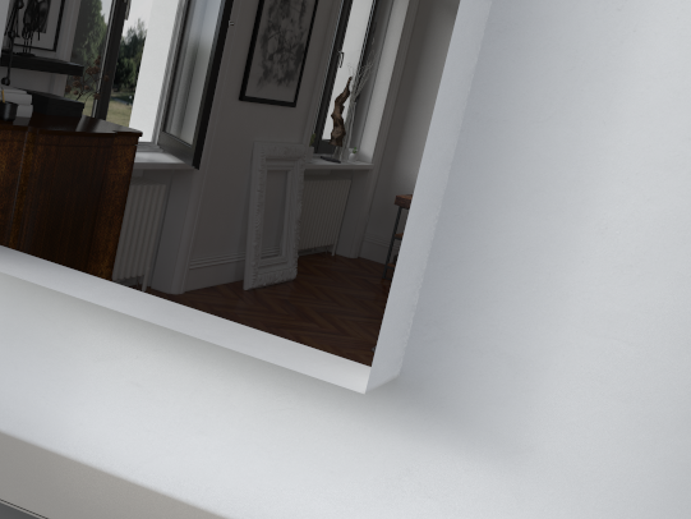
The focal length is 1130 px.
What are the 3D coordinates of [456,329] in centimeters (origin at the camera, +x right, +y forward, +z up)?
(34, 340, -21)

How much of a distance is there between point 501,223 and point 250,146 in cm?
499

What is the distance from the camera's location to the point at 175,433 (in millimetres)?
3797

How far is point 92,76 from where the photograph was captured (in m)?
6.42

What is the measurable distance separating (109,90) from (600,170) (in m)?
4.26

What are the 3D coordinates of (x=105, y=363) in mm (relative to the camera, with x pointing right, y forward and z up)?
(-811, 3877, -354)

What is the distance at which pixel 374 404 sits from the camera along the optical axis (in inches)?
139

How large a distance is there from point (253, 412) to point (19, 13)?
2.74 metres

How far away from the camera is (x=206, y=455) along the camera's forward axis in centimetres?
376

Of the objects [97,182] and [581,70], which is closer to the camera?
[581,70]

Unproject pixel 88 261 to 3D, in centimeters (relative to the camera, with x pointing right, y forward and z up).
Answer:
(-120, 537, -1)

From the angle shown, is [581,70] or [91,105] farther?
[91,105]

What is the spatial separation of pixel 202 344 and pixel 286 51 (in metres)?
4.83

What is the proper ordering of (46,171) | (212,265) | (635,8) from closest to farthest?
(635,8) → (46,171) → (212,265)

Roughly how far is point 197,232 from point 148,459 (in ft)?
13.2

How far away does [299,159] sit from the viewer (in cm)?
883

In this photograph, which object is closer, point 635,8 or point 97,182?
point 635,8

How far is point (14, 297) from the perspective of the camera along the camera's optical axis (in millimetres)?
3990

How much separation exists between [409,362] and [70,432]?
1271mm

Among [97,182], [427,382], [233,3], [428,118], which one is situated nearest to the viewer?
[427,382]

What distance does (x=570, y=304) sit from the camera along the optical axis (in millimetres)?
3270

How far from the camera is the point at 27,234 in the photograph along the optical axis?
4877 mm

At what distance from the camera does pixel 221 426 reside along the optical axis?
373cm
